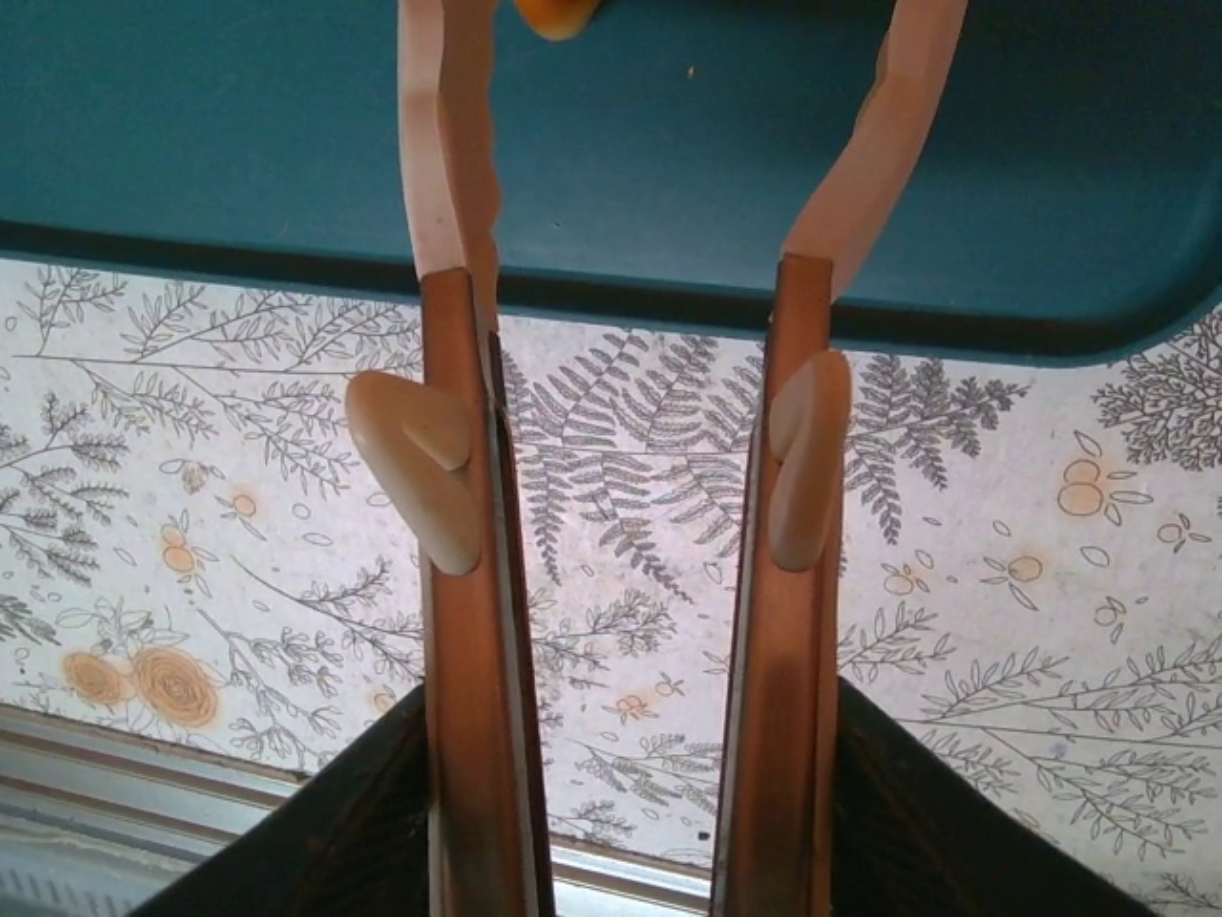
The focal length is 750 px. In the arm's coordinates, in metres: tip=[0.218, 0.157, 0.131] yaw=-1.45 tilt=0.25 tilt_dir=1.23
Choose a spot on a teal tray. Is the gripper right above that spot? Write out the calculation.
Teal tray: pixel (210, 138)
Spot straight below the gripper: (722, 428)
Error right in the picture ≈ -0.141 m
Error up in the picture ≈ 0.080 m
Picture right, in the arm's axes = (cos(yaw), sin(yaw)) = (cos(-1.45), sin(-1.45)) = (0.121, -0.993)
Picture up, in the arm's axes = (-sin(yaw), cos(yaw)) = (0.993, 0.121)
Move = error right × picture right + error up × picture up = -0.141 × (0.121, -0.993) + 0.080 × (0.993, 0.121) = (0.062, 0.150) m
New position = tip + move = (0.218, 0.157) + (0.062, 0.150) = (0.280, 0.307) m
Distance to move = √(0.062² + 0.150²) = 0.162 m
Lined up (within 0.02 m)? 0.162 ≥ 0.02, so no
